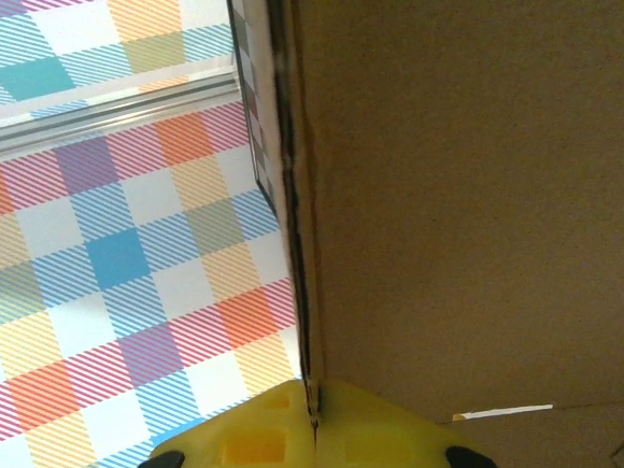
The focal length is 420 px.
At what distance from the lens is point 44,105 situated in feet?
2.211

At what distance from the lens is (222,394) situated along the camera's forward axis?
72.6 cm

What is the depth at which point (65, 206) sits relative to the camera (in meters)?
0.719

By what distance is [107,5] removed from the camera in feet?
1.720

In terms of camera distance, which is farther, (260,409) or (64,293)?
(64,293)

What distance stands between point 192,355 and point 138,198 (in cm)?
29.3

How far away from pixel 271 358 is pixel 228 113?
46.4 cm

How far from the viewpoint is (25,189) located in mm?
709

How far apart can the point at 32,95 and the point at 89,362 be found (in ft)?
1.419

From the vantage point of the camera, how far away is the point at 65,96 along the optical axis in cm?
66.8

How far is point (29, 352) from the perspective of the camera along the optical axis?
2.211ft

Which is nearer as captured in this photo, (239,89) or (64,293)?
(64,293)

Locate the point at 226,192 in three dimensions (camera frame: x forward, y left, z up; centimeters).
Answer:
(78.2, 15.8, 7.7)

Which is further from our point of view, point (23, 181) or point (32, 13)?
point (23, 181)

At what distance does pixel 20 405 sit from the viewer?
2.165 feet

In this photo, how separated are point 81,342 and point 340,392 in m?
0.740

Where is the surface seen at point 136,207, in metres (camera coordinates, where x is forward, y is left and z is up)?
(0.744, 0.312, 0.047)

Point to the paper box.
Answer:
(472,199)
